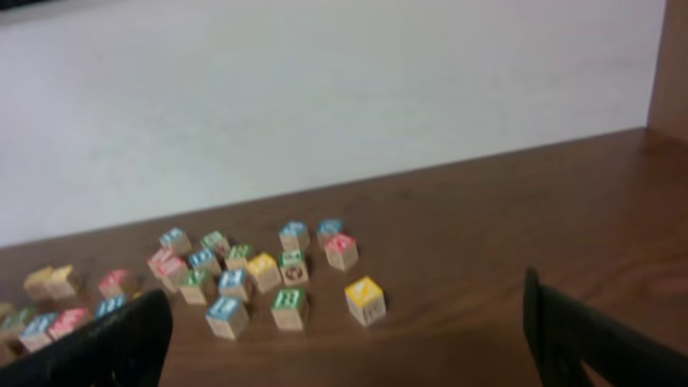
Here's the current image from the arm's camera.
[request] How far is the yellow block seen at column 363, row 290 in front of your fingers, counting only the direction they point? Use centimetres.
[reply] The yellow block seen at column 363, row 290: 21.1 centimetres.
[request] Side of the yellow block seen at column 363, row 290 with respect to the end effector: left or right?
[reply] I'd say right.
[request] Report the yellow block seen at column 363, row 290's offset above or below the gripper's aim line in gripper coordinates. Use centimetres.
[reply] Go 16.8 centimetres down.
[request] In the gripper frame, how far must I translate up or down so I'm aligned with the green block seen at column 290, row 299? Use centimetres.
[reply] The gripper should go 18.4 centimetres down.
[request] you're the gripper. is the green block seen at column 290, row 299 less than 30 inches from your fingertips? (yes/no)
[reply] Yes.
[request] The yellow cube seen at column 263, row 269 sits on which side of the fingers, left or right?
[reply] My answer: left.
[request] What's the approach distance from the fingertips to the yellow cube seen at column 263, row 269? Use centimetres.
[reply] Looks like 27.2 centimetres.
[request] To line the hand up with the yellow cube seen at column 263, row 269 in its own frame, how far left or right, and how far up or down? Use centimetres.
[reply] It's 9.5 centimetres left and 18.9 centimetres down in the gripper's frame.
